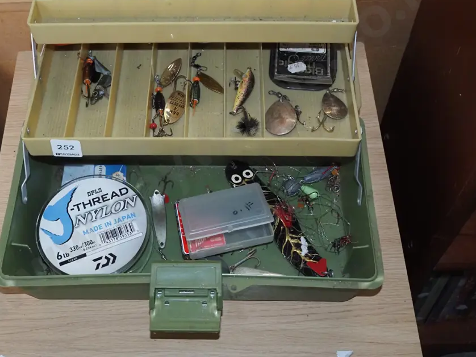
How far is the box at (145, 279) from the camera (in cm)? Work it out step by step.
Edge pixels: (0, 263), (378, 230)
Actual span ≈ 35.7 cm
Span in the image = sqrt((378 - 0)^2 + (263 - 230)^2) = 379 px
Focal length ≈ 640 px
Distance from the camera = focal length * actual span / span in the image = 640 * 35.7 / 379 = 60.3 cm
